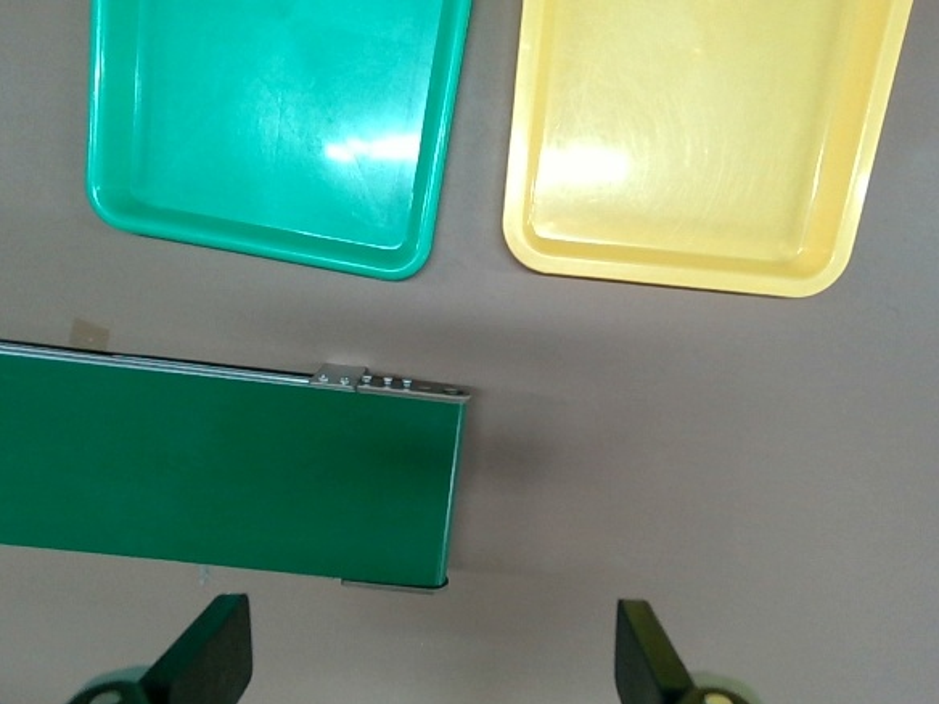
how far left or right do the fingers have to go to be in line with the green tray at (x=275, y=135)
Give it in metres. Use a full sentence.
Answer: The lateral shift required before the jaws line up with the green tray at (x=275, y=135) is 0.139m left.
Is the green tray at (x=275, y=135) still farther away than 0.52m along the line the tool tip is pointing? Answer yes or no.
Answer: No.
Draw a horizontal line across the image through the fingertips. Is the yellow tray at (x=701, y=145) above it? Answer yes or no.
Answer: Yes.
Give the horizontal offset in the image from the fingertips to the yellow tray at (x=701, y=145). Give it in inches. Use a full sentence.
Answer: The lateral shift required before the jaws line up with the yellow tray at (x=701, y=145) is 7.1in right.
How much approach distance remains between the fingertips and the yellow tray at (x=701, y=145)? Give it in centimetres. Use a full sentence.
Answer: Ignoring sideways offset, the yellow tray at (x=701, y=145) is ahead of the fingertips along the tool axis by 32.9cm.
